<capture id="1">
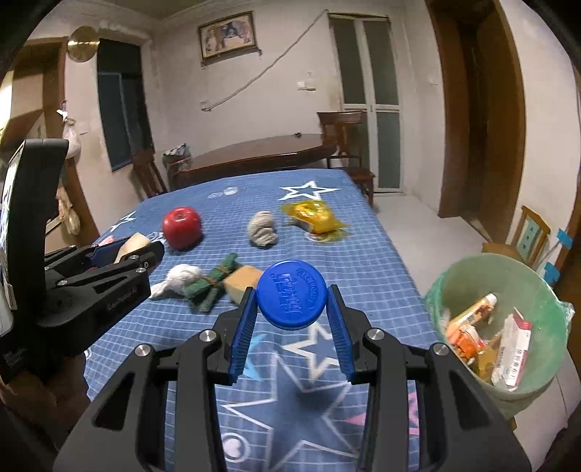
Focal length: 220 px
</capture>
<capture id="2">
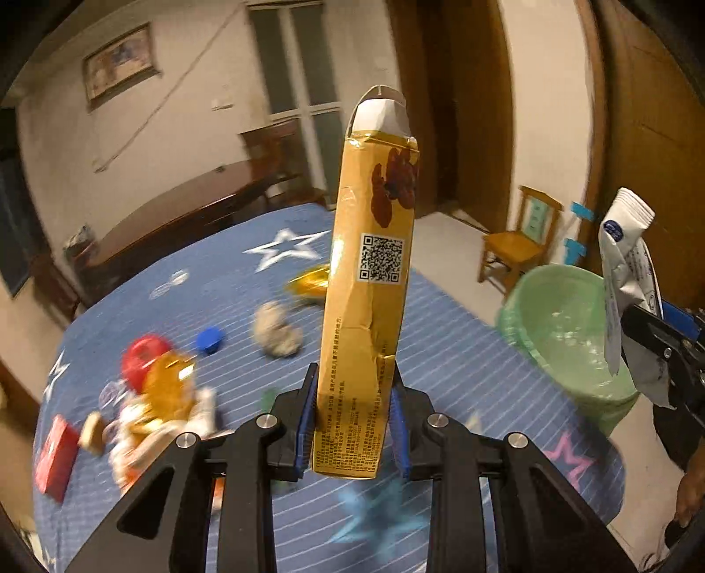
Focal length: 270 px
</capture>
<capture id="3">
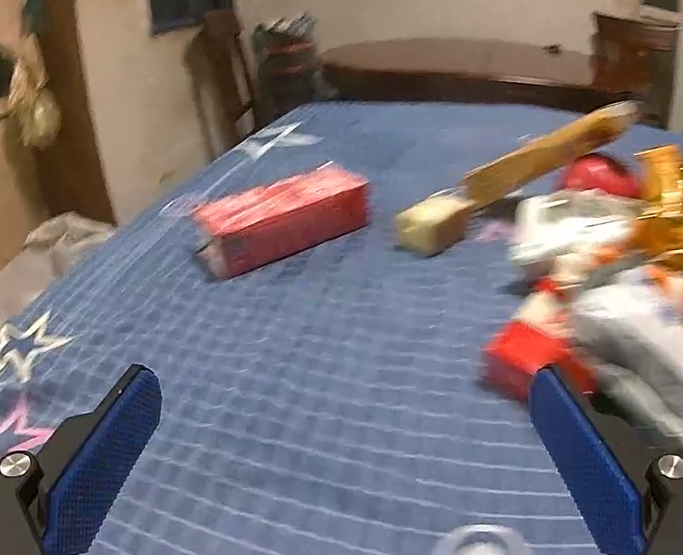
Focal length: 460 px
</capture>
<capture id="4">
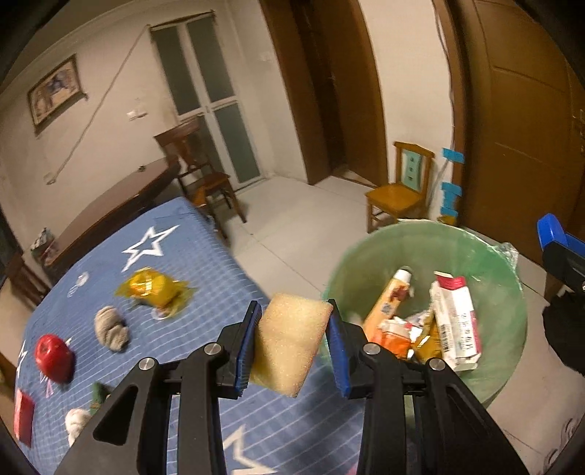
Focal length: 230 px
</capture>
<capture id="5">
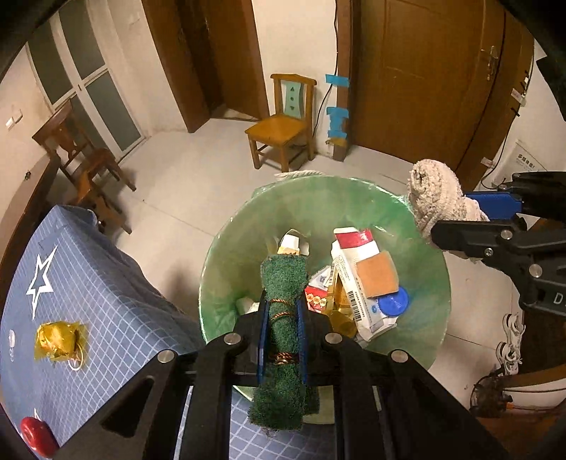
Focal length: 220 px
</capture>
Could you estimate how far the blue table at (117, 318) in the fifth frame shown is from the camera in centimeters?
16.2cm

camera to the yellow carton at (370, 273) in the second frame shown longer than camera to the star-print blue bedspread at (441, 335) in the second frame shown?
no

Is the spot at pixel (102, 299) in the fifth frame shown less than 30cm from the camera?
yes

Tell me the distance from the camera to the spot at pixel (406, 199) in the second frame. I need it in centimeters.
8.5cm

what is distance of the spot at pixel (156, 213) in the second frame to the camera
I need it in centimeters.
100.0cm

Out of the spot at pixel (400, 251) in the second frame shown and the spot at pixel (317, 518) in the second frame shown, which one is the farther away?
the spot at pixel (317, 518) in the second frame shown

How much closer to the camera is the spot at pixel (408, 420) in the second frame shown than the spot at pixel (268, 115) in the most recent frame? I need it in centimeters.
109.9cm

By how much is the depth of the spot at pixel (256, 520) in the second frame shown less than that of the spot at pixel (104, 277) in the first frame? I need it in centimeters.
5.8cm

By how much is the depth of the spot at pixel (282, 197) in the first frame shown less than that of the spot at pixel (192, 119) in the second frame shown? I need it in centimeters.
82.8cm

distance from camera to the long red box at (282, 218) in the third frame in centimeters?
32.1cm

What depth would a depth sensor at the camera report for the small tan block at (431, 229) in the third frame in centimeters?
31.3cm

